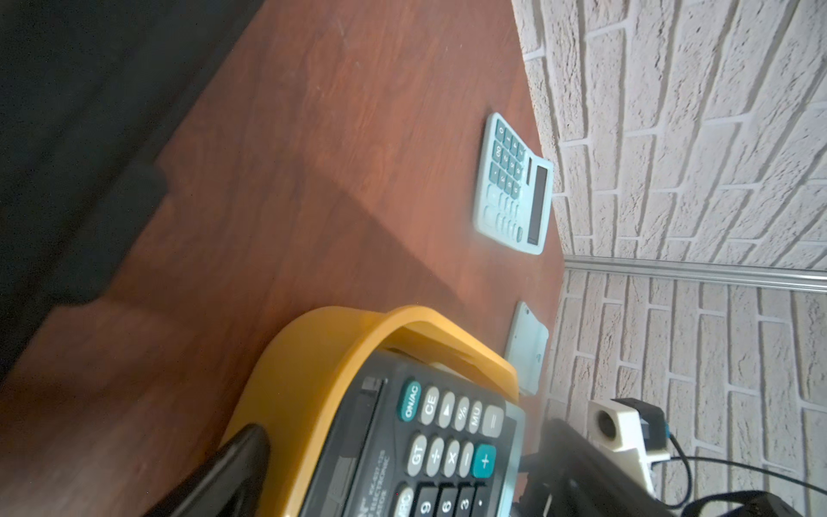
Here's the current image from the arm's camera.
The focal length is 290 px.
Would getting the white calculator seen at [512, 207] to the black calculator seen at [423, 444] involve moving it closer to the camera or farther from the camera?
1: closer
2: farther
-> 1
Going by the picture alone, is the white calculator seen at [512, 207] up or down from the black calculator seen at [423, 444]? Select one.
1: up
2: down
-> 1
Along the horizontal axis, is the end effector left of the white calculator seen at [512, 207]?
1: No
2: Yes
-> 2
